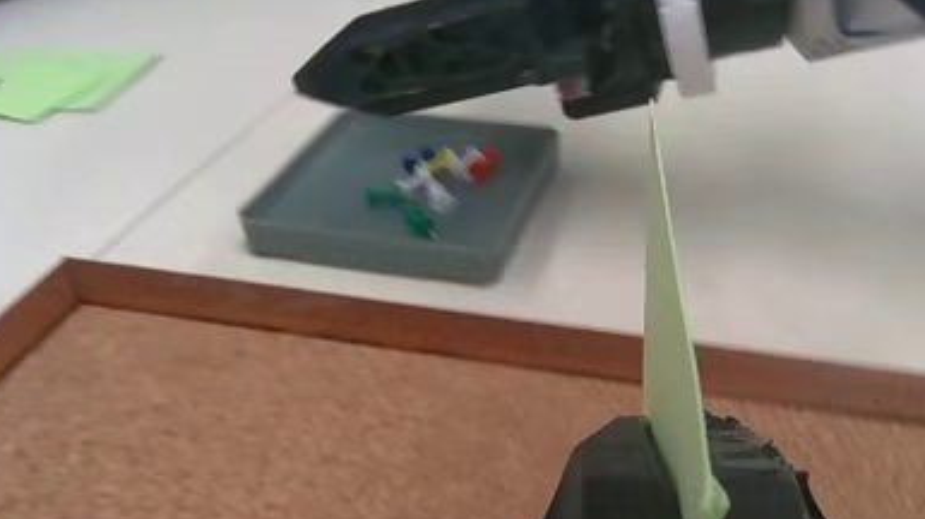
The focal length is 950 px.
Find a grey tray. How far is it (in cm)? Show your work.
Location: (311, 215)
Edge pixels: (276, 180), (534, 208)
Span in the image = √((534 - 276)² + (208 - 180)²) = 260 px
Physical span ≈ 9.2 cm
Depth = focal length · physical span / span in the image = 950 · 9.2 / 260 = 33.6 cm
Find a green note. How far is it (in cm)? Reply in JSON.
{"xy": [707, 510], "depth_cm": 7.0}
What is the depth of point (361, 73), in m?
0.287
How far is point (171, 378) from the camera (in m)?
0.241
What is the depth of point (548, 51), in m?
0.270
